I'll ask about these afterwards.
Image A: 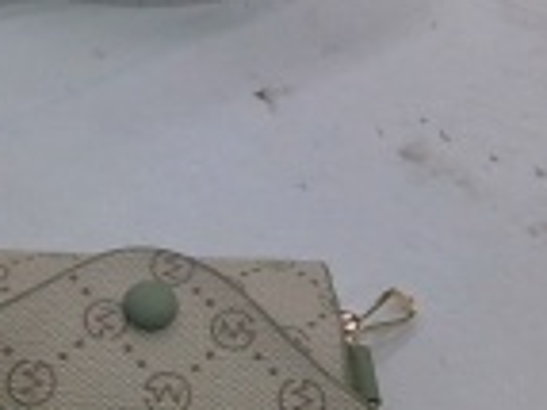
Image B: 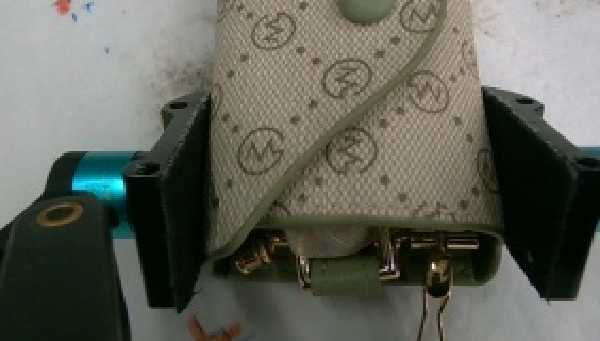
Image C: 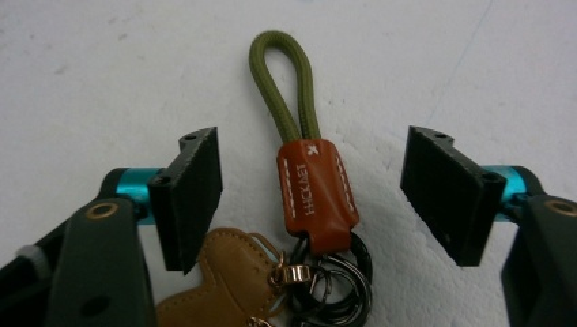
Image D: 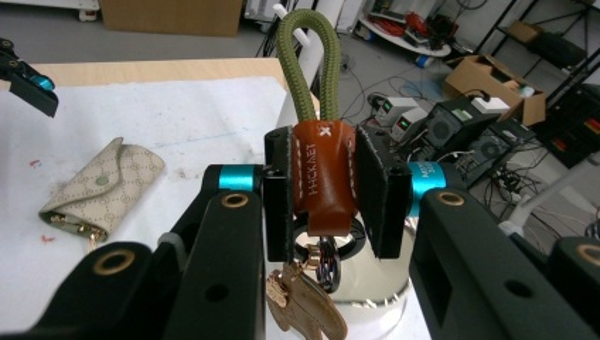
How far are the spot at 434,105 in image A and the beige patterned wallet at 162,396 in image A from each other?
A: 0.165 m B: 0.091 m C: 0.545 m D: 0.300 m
A
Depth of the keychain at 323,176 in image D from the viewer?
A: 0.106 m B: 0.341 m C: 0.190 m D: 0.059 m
A
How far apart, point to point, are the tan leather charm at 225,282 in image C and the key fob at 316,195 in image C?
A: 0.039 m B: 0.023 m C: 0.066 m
A
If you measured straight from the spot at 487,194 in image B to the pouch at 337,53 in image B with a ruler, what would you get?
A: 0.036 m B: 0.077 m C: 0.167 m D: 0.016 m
A
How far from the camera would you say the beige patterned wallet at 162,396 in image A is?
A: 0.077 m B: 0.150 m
B
